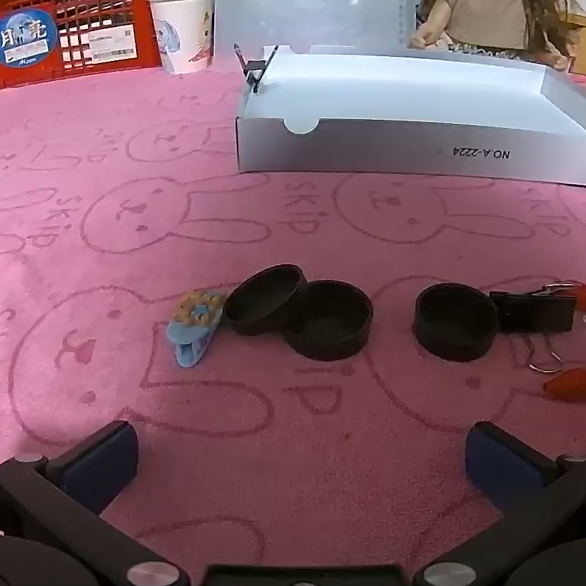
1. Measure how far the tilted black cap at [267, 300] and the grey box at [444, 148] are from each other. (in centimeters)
15.9 cm
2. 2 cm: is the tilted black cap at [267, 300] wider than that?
Yes
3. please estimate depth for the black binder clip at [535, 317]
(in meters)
0.187 m
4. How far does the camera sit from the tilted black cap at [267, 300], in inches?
7.6 in
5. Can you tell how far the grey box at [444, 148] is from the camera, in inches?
11.1 in
